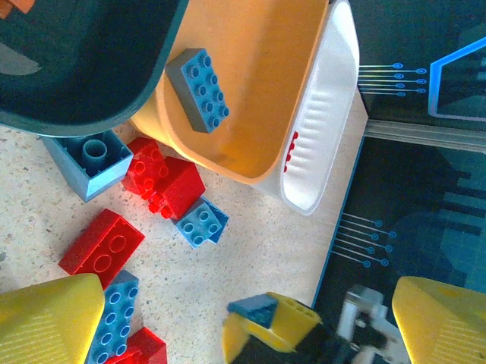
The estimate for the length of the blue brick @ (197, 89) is 0.07 m.
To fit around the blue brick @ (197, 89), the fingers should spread 0.04 m.
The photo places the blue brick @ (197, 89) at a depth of 0.23 m.
